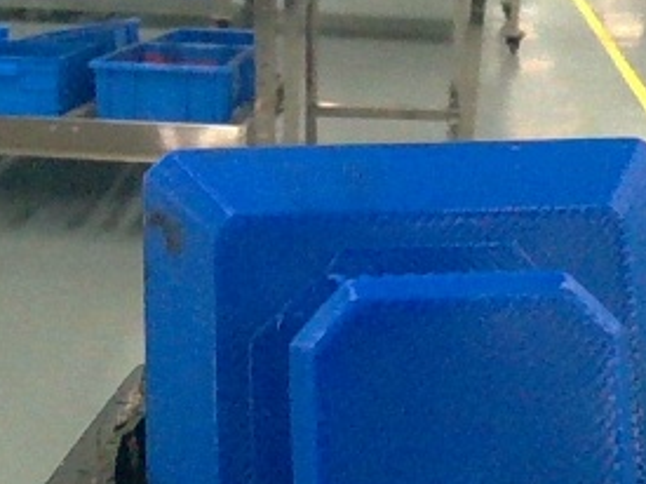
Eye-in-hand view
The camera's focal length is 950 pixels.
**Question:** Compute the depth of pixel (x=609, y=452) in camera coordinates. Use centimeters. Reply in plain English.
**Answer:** Pixel (x=609, y=452) sits 7.3 centimetres from the camera.

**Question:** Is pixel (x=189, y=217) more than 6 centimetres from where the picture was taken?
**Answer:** Yes.

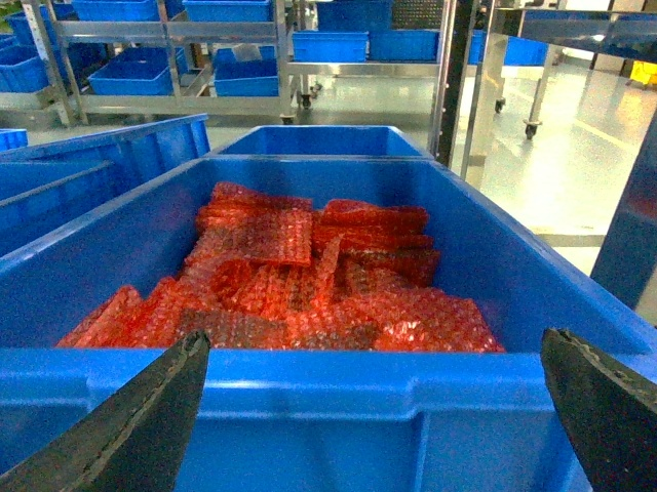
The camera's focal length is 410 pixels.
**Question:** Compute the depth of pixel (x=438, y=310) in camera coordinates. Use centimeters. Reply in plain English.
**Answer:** Pixel (x=438, y=310) sits 32.5 centimetres from the camera.

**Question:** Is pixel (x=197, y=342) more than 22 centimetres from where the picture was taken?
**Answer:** No.

